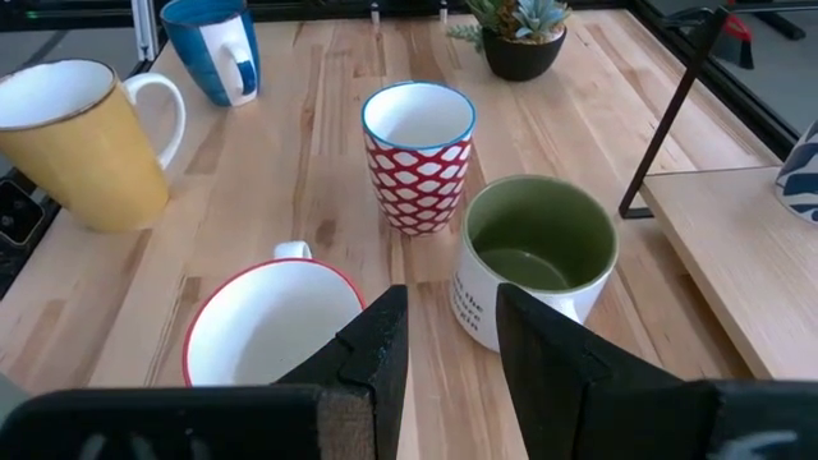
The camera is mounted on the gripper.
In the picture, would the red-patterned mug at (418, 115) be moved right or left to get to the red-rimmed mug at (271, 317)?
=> left
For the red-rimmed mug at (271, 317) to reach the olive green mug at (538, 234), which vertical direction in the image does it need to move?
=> up
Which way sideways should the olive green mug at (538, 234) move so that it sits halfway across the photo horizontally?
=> left
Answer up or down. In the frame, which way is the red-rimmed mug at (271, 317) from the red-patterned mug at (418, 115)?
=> down
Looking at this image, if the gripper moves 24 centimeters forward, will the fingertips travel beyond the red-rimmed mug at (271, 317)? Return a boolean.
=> true
